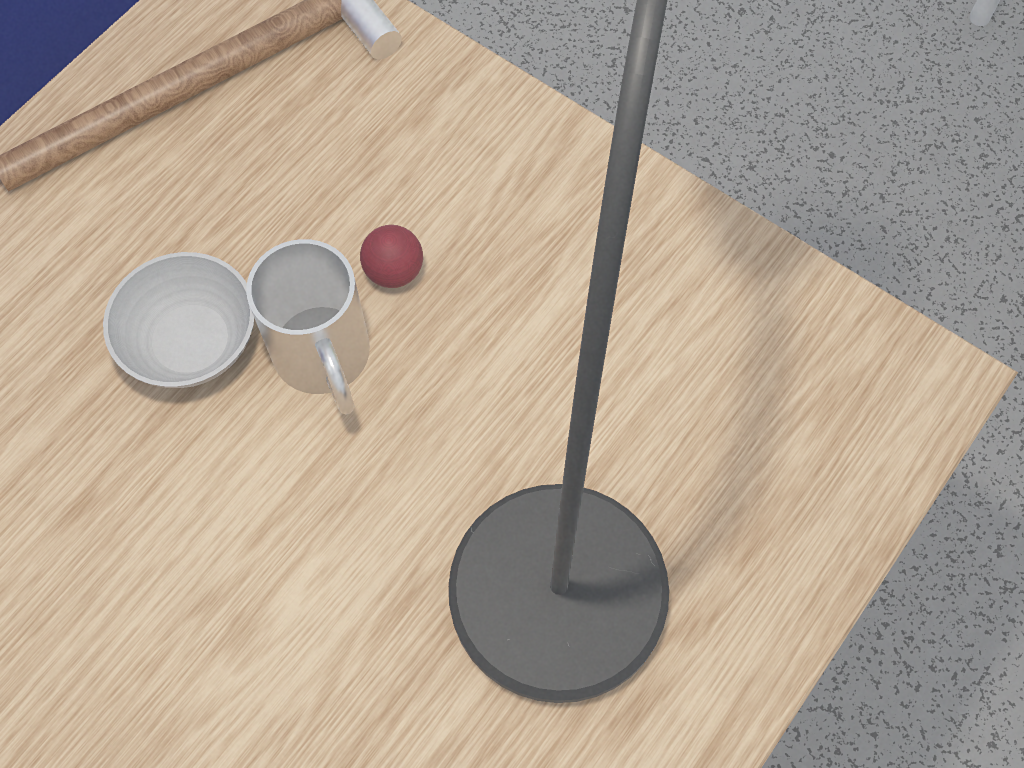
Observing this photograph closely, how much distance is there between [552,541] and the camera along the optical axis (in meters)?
0.777

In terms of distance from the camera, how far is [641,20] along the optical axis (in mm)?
435

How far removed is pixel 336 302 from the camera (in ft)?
2.784

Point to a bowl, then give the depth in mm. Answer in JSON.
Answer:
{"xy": [178, 320], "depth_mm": 855}

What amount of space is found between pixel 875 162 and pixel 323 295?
1044mm

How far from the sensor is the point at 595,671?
0.745 m

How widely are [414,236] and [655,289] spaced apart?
169 mm

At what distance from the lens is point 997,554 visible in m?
1.446

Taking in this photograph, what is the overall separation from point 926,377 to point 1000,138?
3.184ft

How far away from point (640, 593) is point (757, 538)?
89 millimetres

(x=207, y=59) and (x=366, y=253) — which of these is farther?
(x=207, y=59)

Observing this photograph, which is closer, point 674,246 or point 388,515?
point 388,515

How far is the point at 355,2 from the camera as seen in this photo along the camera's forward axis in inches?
36.92

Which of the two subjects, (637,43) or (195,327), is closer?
(637,43)

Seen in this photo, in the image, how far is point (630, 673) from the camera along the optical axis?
0.748 meters

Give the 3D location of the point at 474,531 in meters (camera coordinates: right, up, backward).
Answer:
(-0.023, -0.091, -0.780)

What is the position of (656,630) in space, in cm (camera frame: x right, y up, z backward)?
(8.6, -14.8, -75.6)

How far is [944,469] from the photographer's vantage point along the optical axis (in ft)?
2.676

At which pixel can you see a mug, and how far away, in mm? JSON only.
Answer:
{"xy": [307, 301], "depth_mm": 849}
